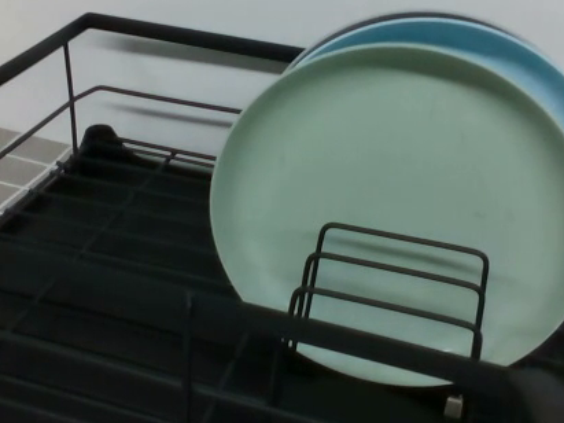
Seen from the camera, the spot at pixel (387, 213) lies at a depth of 33 cm.
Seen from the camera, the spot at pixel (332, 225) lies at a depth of 33 cm.
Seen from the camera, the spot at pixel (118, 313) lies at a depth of 43 cm.
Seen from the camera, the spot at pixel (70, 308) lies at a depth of 43 cm.
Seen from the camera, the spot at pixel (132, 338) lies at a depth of 42 cm.
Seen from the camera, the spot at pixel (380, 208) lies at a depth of 33 cm.
